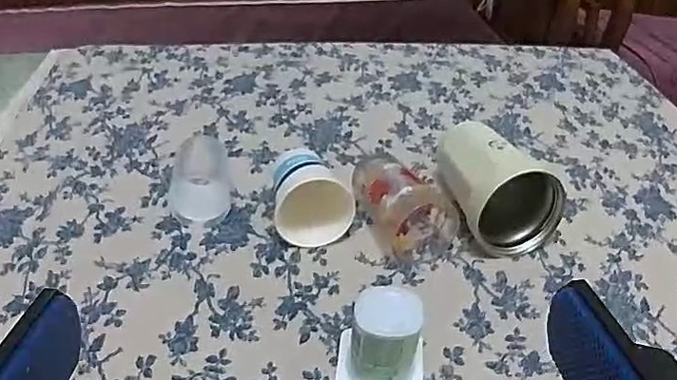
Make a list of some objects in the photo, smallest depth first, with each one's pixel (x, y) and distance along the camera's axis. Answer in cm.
1. paper cup: [314, 208], 51.4 cm
2. paper cup: [511, 203], 53.5 cm
3. clear plastic cup: [200, 190], 53.7 cm
4. clear glass jar: [411, 215], 55.1 cm

